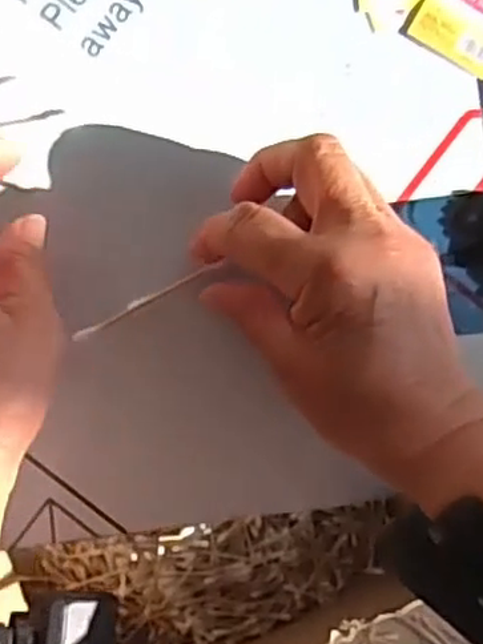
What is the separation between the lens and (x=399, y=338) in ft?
0.961

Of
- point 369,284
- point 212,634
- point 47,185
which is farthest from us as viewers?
point 212,634

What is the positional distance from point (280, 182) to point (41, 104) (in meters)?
0.107

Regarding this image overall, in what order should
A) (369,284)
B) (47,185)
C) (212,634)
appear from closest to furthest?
(369,284) < (47,185) < (212,634)

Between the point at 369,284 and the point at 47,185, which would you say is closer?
the point at 369,284

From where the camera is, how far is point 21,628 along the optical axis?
28.4 cm

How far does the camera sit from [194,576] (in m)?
0.701

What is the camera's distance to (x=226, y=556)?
0.703 m

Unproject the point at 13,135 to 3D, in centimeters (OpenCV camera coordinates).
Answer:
(-9.5, -7.7, 34.7)

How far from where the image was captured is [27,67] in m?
0.353

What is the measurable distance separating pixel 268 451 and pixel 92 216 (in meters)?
0.130

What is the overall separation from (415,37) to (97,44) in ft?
0.448

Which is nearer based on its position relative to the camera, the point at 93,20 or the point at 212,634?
the point at 93,20

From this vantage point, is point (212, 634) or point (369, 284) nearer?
point (369, 284)

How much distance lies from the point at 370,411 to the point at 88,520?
0.429ft

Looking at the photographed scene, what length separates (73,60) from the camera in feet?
1.166

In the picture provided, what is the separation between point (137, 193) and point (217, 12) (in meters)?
0.084

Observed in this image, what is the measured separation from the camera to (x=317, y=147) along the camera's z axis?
12.29 inches

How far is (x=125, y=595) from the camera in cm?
72.3

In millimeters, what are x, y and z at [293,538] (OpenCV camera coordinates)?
(44, 184, 711)

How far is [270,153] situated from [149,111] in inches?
2.46

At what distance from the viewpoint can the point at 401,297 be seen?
0.972 ft

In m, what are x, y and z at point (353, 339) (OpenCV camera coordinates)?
(0.038, 0.006, 0.290)
